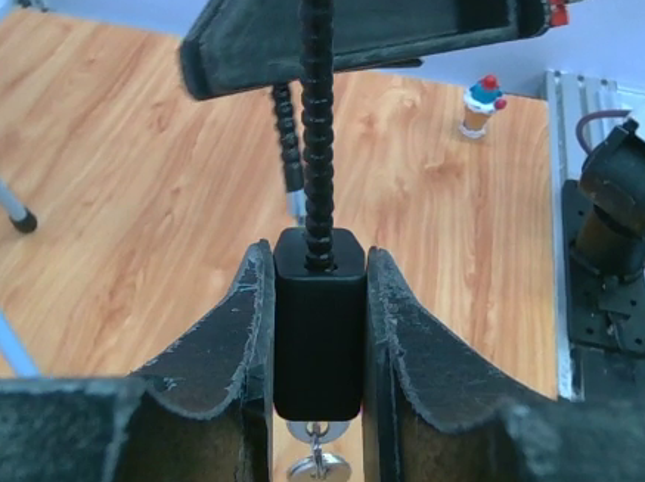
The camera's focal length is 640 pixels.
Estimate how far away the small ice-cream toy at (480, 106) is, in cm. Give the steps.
True size ~ 7.0 cm
Edge pixels: (462, 132), (497, 82)
Size in the image = sqrt((497 - 462)**2 + (132 - 82)**2) = 61 px
Distance from the camera = focal length * true size / size in the image = 640 * 7.0 / 61 = 73.4 cm
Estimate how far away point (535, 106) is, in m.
0.77
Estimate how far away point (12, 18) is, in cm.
83.4
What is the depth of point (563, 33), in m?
0.79
